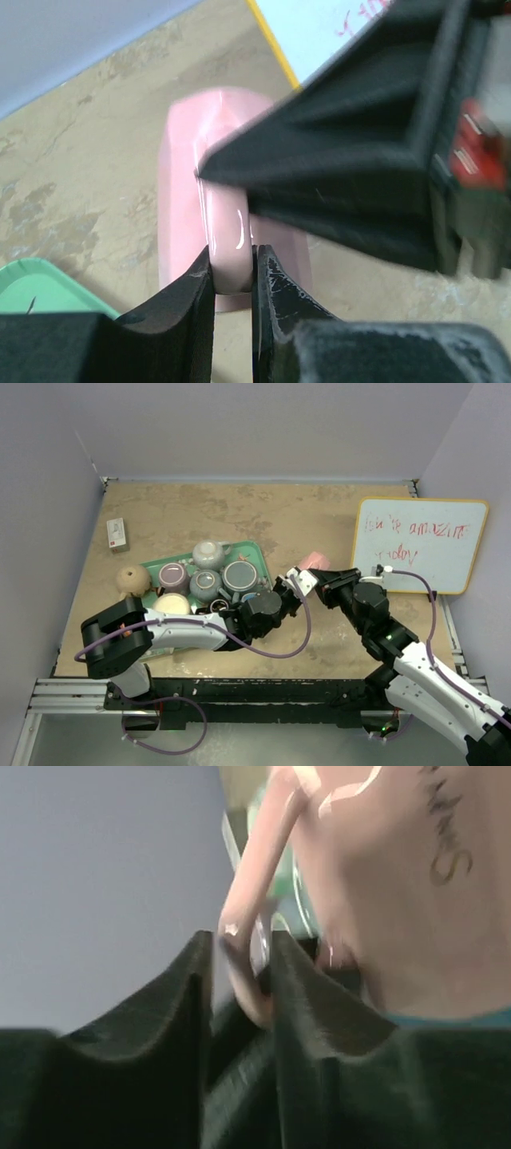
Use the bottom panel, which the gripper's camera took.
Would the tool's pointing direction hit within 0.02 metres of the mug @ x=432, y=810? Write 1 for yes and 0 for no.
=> 0
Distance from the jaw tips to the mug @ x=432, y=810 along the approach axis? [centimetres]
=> 2.0 centimetres
